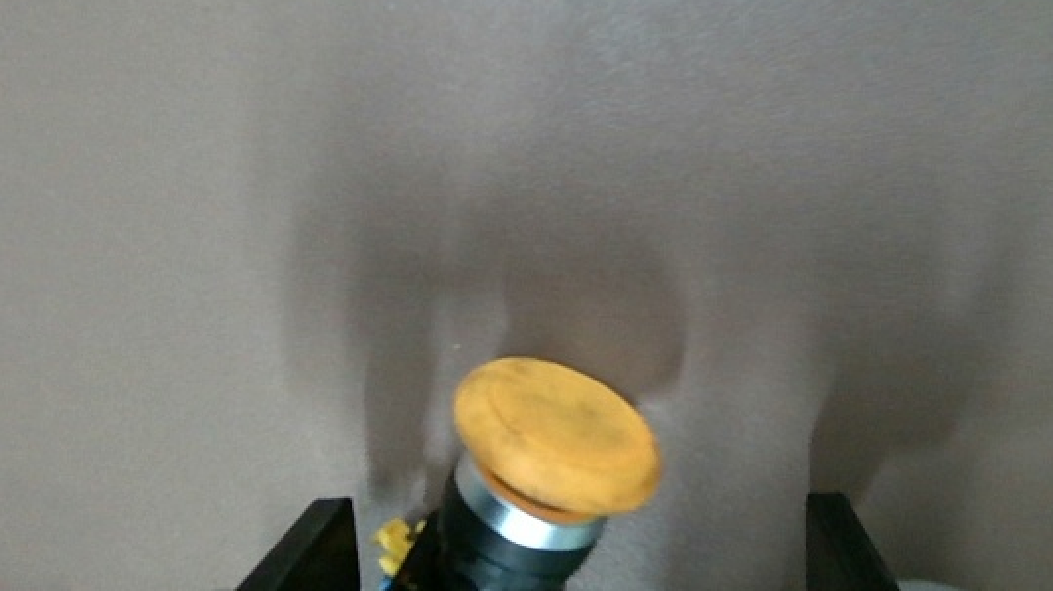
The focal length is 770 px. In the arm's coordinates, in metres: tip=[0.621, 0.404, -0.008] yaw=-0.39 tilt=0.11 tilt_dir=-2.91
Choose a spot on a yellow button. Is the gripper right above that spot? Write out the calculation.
Yellow button: at (556, 441)
Where the gripper would land: (582, 508)
Gap right in the picture ≈ 0.002 m
Gap up in the picture ≈ 0.033 m
Picture right, in the arm's axes = (cos(yaw), sin(yaw)) = (cos(-0.39), sin(-0.39)) = (0.925, -0.380)
Picture up, in the arm's axes = (-sin(yaw), cos(yaw)) = (0.380, 0.925)
Move = gap right * picture right + gap up * picture up = 0.002 * (0.925, -0.380) + 0.033 * (0.380, 0.925) = (0.014, 0.030) m
Target = tip + move = (0.621, 0.404) + (0.014, 0.030) = (0.635, 0.434) m
Distance to move = sqrt(0.014^2 + 0.030^2) = 0.033 m
Lined up (within 0.02 m)? 0.033 >= 0.02, so no
